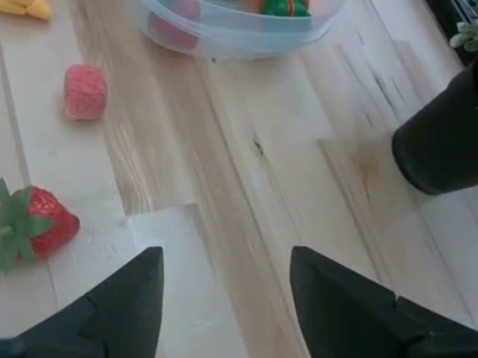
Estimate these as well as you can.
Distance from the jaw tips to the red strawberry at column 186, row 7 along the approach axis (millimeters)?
146 millimeters from the fingertips.
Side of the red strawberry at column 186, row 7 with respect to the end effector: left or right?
From what I can see, left.
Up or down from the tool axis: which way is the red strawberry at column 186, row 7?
It's up in the gripper's frame.
